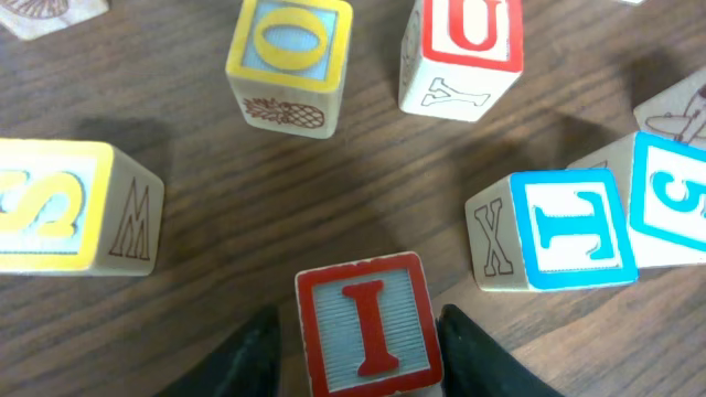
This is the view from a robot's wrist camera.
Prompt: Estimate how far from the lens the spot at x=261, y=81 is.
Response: 3.6 in

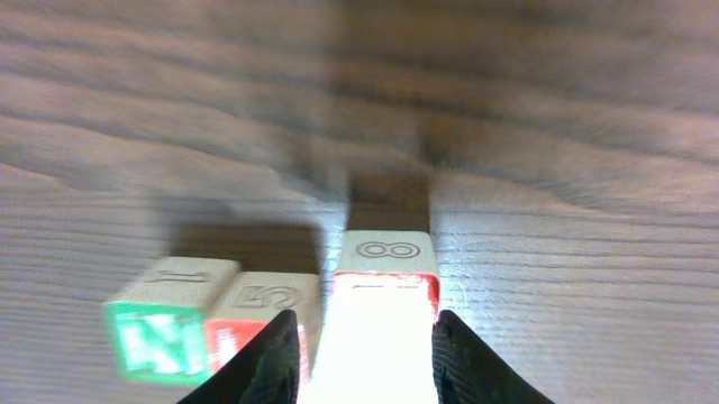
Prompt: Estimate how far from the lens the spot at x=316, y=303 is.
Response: 5.1 in

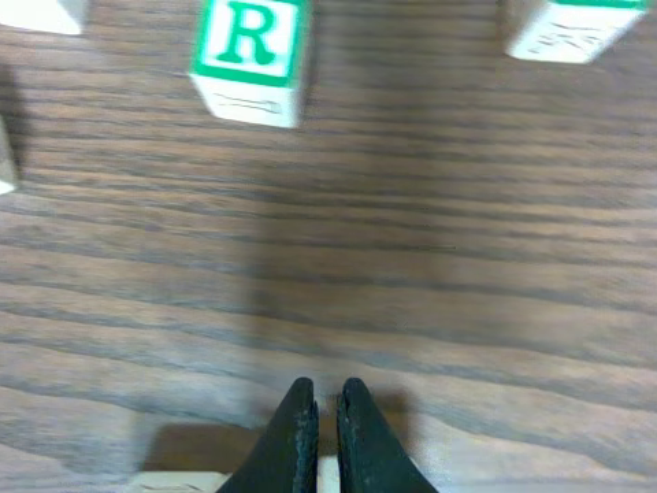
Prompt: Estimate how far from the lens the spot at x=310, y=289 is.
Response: 5.8 in

